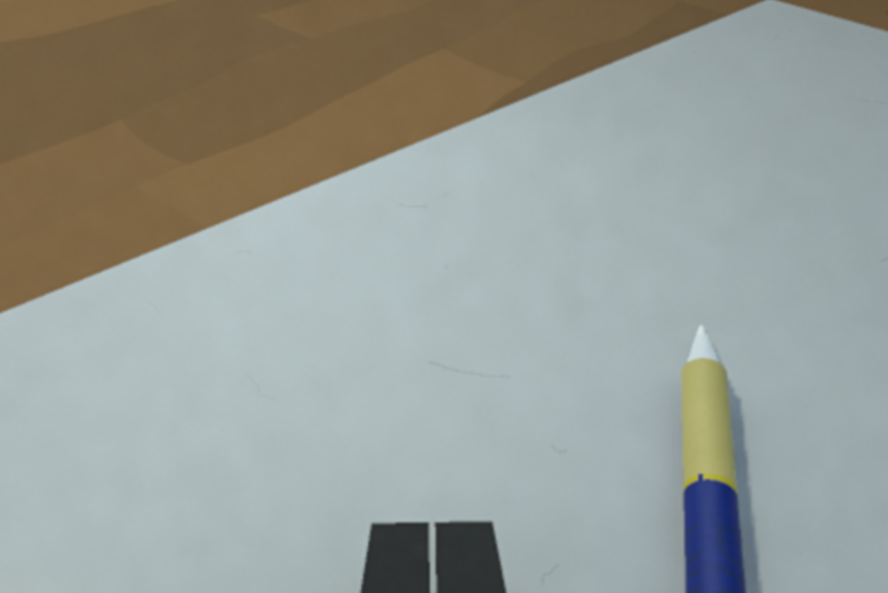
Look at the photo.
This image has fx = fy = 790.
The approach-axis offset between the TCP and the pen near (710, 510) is 12 millimetres.
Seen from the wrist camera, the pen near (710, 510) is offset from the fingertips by 50 millimetres right.
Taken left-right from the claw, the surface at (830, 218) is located 123 millimetres right.
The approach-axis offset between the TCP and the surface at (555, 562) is 12 millimetres.
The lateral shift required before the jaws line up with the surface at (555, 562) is 22 millimetres right.
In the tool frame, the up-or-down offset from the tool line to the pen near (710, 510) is 6 millimetres up.
